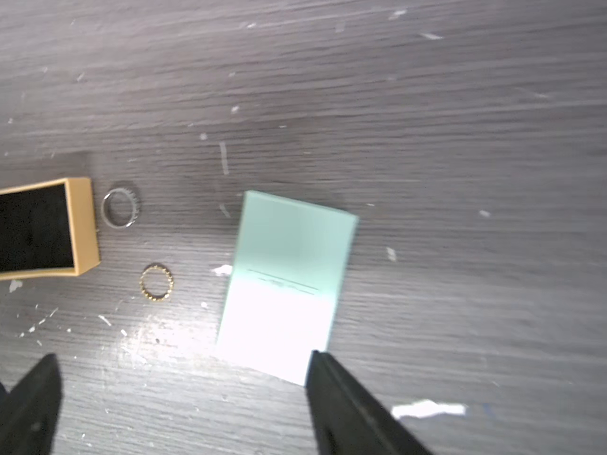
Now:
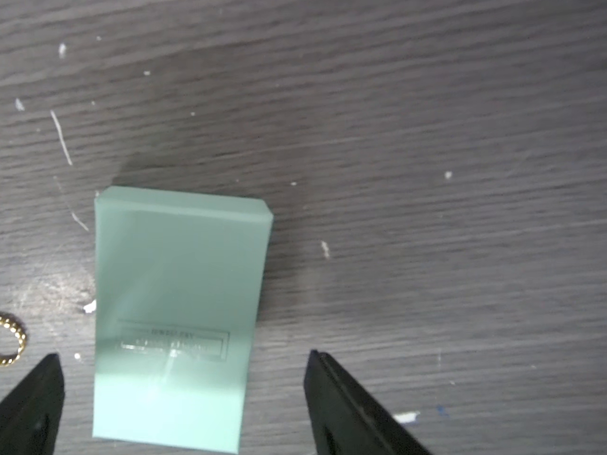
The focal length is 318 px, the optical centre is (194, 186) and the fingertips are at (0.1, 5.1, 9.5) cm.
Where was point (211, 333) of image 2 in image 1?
[308, 288]
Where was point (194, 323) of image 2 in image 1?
[297, 280]
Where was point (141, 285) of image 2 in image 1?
[267, 248]
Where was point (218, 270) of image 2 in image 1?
[318, 246]
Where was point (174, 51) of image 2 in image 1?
[301, 116]
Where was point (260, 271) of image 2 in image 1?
[347, 250]
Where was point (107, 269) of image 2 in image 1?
[245, 235]
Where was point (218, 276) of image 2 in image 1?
[318, 250]
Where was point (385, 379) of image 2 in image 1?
[437, 369]
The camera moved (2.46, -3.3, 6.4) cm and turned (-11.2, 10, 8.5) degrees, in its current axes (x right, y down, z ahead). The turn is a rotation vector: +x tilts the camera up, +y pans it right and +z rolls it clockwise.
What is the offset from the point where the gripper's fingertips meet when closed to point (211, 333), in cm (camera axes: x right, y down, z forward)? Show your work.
In image 1: (308, 288)
Lens distortion: small
With the camera's turn undone = (308, 288) rotated by (11.2, -10, -8.5) degrees = (254, 207)
Shift in y = 207 - 333 = -126 px
Pixels from centre = 207 - 186 = 21 px
Depth = (focal length · move down - pixels from centre · move ahead) / shift = (318 · (-3.3) - 21 · 6.4) / (-126) = (-1049.4 - 134.4) / (-126) = -1183.8 / (-126) = 9.4 cm
Right of the camera ≈ 0.5 cm
Down from the camera ≈ 4.0 cm
From the fingertips = (right, down, depth) - fingertips = (0.5, 4.0, 9.4) - (0.1, 5.1, 9.5) = (0.4, -1.1, -0.1) cm
Between the fingers? yes
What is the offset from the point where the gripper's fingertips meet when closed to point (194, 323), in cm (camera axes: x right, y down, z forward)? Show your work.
In image 1: (297, 280)
Lens distortion: small
With the camera's turn undone = (297, 280) rotated by (11.2, -10, -8.5) degrees = (243, 202)
Shift in y = 202 - 323 = -121 px
Pixels from centre = 202 - 186 = 16 px
Depth = (focal length · move down - pixels from centre · move ahead) / shift = (318 · (-3.3) - 16 · 6.4) / (-121) = (-1049.4 - 102.4) / (-121) = -1151.8 / (-121) = 9.5 cm
Right of the camera ≈ 0.0 cm
Down from the camera ≈ 3.8 cm
From the fingertips = (right, down, depth) - fingertips = (0.0, 3.8, 9.5) - (0.1, 5.1, 9.5) = (-0.1, -1.3, 0.0) cm
Between the fingers? maybe
